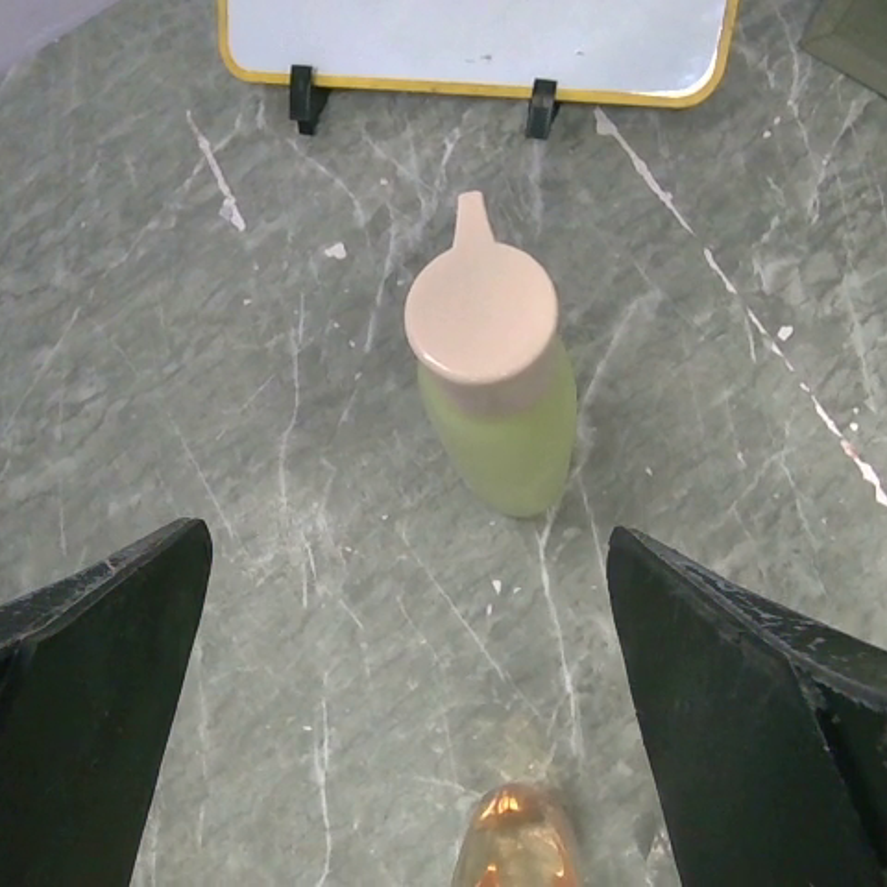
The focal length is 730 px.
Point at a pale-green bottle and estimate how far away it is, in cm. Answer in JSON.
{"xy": [481, 305], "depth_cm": 22.5}
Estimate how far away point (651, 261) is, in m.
0.408
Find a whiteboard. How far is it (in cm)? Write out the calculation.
Pixel: (608, 50)
Edge pixels: (222, 53), (725, 53)
Size in pixels = 725 − 222 = 503 px
Actual size ≈ 29.6 cm
Depth = focal length × actual size ÷ size in pixels = 730 × 29.6 ÷ 503 = 43.0 cm
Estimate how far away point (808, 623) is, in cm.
9.5
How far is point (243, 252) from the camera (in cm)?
45.5
